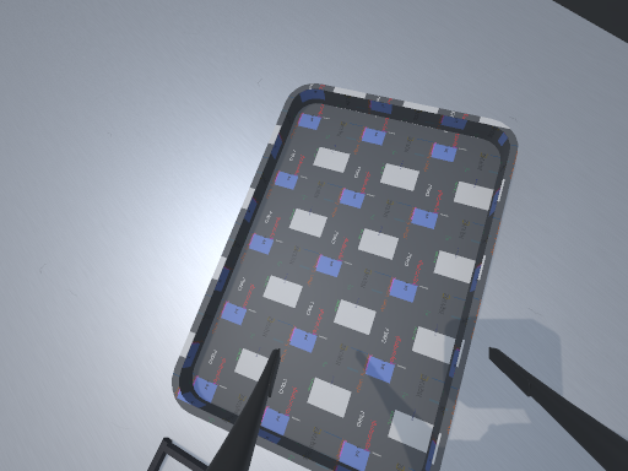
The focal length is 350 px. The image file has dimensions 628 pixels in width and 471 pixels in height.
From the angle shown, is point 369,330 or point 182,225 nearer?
point 369,330

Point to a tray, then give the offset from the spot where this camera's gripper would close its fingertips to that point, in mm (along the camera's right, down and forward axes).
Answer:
(353, 281), offset (1, -13, 104)

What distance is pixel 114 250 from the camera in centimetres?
27.1

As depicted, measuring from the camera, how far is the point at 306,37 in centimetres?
30.0

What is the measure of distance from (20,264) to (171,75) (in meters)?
0.198

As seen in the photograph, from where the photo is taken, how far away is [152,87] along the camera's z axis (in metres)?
0.309

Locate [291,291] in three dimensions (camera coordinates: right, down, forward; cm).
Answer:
(-1.5, 3.8, 23.9)

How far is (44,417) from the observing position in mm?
244

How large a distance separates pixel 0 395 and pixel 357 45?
0.377 meters

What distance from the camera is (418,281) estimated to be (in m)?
0.229

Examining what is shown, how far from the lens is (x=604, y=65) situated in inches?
9.98

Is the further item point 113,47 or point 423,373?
point 113,47

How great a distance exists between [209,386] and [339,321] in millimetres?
95

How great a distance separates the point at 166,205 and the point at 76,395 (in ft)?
0.480

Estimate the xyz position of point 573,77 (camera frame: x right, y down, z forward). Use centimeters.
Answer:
(18.7, -11.4, 25.4)

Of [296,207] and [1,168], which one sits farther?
[1,168]

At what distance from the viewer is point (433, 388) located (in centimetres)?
21.1

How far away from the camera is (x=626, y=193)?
0.747 feet
